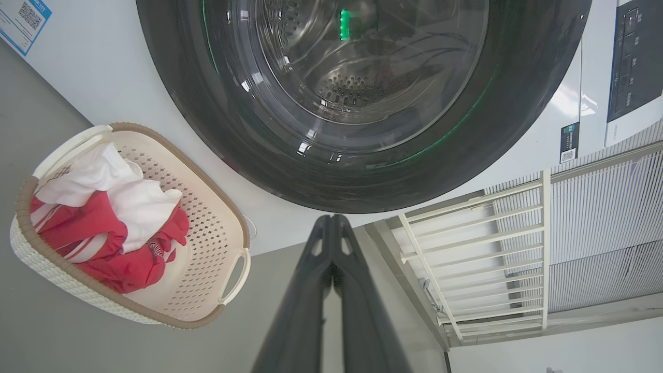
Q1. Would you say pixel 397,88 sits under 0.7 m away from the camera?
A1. Yes.

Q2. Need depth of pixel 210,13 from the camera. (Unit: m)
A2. 0.336 m.

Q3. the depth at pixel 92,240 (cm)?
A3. 33.2 cm.

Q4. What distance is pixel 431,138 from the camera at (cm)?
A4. 40.0 cm.

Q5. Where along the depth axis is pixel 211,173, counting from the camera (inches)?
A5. 20.3 in.

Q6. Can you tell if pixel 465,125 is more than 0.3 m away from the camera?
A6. Yes.

